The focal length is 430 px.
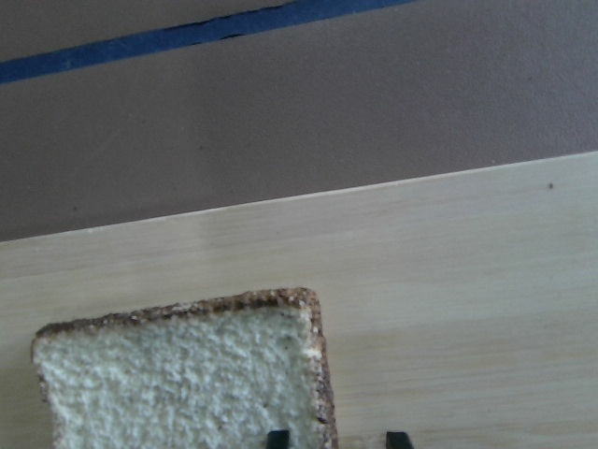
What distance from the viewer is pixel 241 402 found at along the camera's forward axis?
15.6 cm

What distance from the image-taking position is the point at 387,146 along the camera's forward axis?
0.584ft

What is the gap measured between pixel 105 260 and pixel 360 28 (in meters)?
0.143

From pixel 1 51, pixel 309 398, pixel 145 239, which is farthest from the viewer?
pixel 1 51

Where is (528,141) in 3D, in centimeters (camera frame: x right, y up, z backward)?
(9.1, 3.2, -17.1)

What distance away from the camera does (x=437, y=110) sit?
17.6 centimetres

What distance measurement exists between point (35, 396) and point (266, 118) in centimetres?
15.1

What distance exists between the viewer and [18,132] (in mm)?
199

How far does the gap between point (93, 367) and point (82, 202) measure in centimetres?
7.4

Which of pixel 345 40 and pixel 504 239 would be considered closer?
pixel 504 239

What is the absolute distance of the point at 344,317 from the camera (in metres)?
0.164

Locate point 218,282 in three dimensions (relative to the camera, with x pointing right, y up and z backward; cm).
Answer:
(-3.2, -2.4, -17.1)

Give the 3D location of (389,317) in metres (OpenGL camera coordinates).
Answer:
(0.033, -0.035, -0.162)

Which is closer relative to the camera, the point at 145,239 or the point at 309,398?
the point at 309,398

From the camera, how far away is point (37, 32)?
19.9 centimetres

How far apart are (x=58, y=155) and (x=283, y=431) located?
0.503 ft

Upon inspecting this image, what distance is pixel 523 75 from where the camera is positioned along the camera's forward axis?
0.565 ft

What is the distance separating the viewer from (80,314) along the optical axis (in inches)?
6.99

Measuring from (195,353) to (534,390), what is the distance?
0.405 feet

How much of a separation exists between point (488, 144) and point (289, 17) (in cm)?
9.8

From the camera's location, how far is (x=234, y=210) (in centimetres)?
17.2

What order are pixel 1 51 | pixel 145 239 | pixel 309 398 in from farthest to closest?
pixel 1 51, pixel 145 239, pixel 309 398

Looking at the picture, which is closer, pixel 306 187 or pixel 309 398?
pixel 309 398
